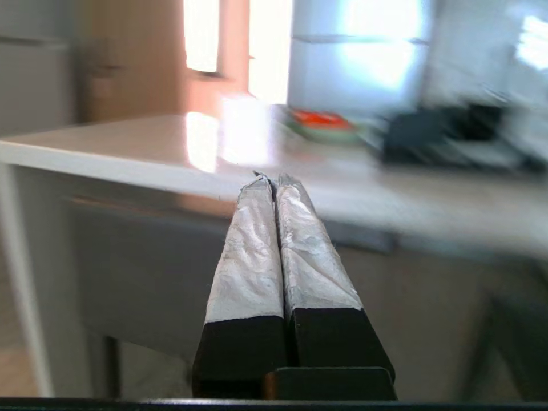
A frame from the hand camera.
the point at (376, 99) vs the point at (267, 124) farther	point at (376, 99)
